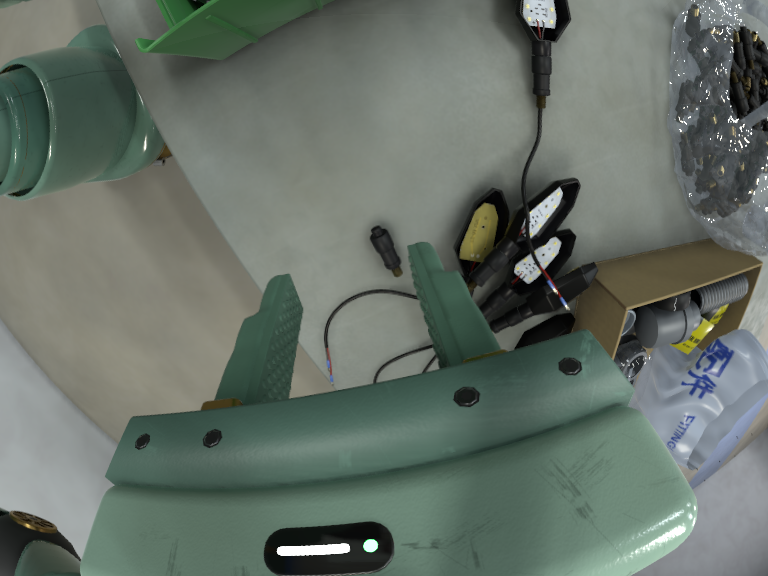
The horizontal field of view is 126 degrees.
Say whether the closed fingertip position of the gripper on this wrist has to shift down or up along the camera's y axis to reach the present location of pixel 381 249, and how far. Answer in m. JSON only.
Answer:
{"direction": "up", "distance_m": 0.031}

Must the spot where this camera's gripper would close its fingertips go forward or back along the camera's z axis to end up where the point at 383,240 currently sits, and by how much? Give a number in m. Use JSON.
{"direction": "forward", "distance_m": 0.160}

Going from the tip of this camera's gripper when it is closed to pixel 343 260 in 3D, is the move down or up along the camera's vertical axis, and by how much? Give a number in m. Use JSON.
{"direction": "up", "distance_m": 0.023}

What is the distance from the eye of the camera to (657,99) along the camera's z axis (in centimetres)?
26.3

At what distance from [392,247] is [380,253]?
0.041 feet

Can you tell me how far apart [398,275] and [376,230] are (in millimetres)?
53

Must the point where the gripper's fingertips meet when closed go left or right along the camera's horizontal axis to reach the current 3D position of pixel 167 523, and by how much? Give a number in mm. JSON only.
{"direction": "left", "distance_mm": 24}

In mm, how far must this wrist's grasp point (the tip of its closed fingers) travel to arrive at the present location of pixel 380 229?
167

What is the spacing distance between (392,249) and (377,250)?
0.014 m

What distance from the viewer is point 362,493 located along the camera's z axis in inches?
1.81

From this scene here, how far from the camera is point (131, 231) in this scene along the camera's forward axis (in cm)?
103.4

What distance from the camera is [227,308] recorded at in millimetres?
1236

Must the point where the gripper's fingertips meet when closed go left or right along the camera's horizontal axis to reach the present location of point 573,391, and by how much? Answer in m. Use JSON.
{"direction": "right", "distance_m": 0.047}

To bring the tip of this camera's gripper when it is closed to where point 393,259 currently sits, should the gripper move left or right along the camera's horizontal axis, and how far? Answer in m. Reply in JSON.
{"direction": "right", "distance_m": 0.023}

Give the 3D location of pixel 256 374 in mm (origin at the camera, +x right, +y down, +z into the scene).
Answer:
(-37, 25, 95)

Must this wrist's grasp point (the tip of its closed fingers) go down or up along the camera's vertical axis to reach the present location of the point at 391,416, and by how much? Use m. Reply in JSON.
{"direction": "down", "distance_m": 0.027}

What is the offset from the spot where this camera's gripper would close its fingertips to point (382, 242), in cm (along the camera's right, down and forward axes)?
(1.2, -3.7, 16.1)

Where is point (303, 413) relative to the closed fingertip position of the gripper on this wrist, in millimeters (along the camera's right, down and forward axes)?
(-2, 28, -89)

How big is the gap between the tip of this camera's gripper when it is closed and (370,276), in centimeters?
19.9

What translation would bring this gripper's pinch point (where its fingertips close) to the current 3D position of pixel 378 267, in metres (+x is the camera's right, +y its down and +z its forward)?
(0.008, -0.016, 0.194)
